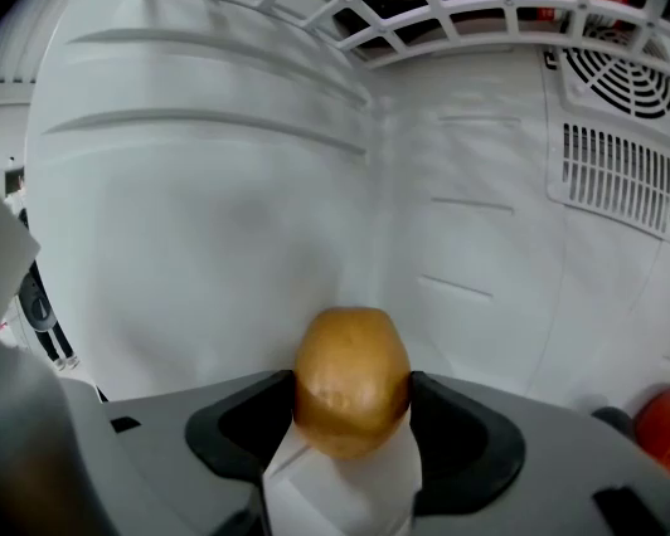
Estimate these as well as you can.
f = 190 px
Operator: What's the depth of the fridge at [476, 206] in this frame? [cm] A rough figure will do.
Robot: I'd estimate 10 centimetres.
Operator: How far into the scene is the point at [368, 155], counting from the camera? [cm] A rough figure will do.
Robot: Around 13 centimetres.
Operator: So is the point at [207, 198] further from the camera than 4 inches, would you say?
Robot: No
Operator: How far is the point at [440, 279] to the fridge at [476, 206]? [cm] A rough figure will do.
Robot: Just about 6 centimetres.
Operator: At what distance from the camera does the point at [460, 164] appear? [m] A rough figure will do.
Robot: Approximately 0.10 metres.
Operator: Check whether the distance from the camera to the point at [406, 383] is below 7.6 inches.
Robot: Yes
